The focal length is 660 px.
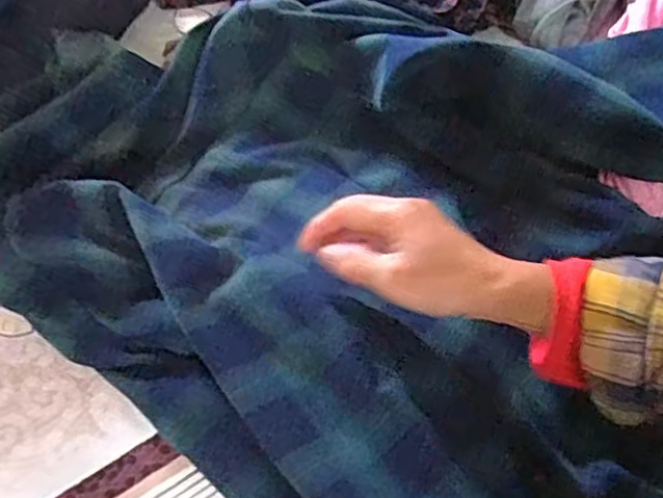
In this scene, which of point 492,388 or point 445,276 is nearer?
point 445,276

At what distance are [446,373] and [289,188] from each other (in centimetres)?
22.0

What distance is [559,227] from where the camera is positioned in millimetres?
511

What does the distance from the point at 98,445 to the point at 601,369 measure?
37.7cm

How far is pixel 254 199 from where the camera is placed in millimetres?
598

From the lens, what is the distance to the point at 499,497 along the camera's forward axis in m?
0.44

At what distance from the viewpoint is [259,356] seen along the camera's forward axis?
1.542 feet

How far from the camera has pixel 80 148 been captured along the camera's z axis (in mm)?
631

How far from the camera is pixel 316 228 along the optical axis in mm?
450

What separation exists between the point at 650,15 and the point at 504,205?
0.23 meters

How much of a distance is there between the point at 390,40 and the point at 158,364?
1.052 ft

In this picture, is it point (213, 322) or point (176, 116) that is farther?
point (176, 116)

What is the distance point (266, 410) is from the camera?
456mm

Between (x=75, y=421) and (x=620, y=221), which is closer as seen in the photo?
(x=620, y=221)

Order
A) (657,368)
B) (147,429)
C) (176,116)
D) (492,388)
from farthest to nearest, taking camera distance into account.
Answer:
(176,116) > (147,429) > (492,388) > (657,368)

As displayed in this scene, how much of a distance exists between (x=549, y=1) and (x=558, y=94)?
0.16 metres

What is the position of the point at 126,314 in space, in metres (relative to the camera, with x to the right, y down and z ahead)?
(-0.150, 0.052, 0.538)

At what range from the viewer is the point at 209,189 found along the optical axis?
24.19 inches

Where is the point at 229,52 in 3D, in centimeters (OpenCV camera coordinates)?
(-8.4, -17.0, 62.7)

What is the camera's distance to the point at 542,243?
0.52 metres

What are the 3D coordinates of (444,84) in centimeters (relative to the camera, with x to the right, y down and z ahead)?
(9.8, -13.7, 56.3)

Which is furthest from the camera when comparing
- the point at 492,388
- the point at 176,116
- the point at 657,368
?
the point at 176,116

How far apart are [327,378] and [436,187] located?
196mm
